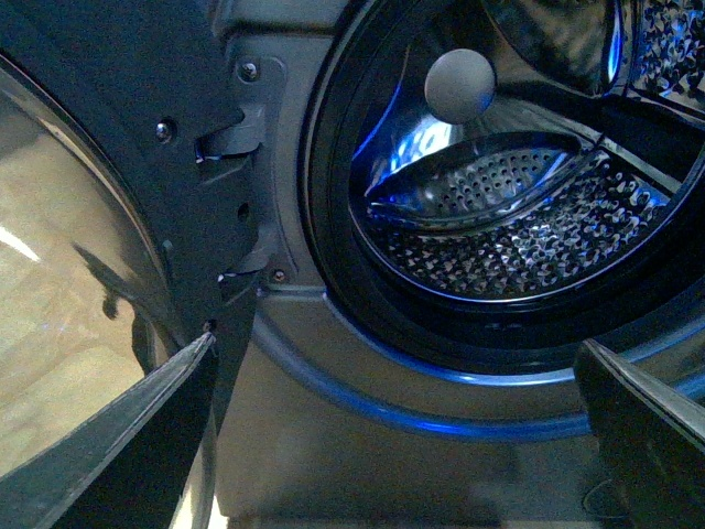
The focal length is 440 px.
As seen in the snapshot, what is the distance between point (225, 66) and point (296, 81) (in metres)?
0.048

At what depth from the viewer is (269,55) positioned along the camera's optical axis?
0.853ft

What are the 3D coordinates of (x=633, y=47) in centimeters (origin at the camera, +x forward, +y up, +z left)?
(60.2, 30.8, -39.0)

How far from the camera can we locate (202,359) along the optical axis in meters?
0.089

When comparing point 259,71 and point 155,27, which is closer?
point 155,27

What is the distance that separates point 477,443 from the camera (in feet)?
1.520

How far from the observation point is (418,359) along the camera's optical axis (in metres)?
0.418

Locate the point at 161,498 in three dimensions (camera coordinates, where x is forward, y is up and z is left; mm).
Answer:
(78, -41, 34)

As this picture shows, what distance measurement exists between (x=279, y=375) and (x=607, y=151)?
550 millimetres

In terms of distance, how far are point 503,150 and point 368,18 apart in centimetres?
53.7

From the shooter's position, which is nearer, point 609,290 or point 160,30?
point 160,30

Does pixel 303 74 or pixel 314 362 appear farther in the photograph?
pixel 314 362

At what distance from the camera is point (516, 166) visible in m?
0.715

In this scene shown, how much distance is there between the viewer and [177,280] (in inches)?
9.19

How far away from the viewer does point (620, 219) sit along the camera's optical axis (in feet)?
1.756

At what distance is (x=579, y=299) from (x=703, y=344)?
4.68 inches

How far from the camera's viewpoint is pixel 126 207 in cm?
18.7

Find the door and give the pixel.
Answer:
(77, 254)
